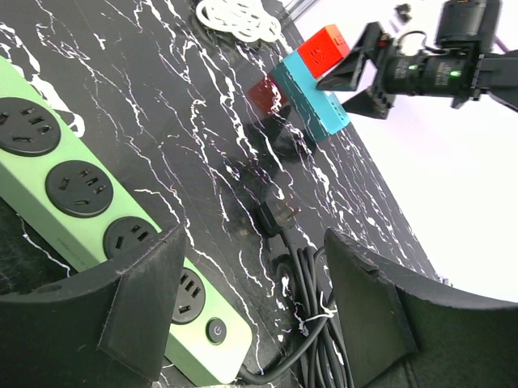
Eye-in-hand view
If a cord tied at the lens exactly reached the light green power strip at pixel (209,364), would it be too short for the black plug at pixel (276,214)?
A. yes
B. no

A

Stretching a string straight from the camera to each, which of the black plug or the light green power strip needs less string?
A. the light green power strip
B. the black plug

A

